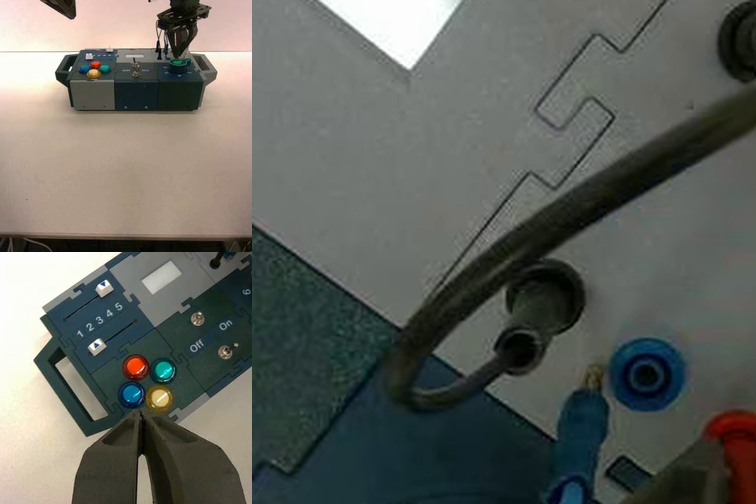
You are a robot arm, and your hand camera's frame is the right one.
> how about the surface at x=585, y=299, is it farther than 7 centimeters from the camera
yes
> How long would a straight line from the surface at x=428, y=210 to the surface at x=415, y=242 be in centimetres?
0.6 centimeters
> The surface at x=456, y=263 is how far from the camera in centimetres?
14.1 centimeters
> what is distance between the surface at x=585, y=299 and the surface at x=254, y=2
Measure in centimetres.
6.7 centimeters
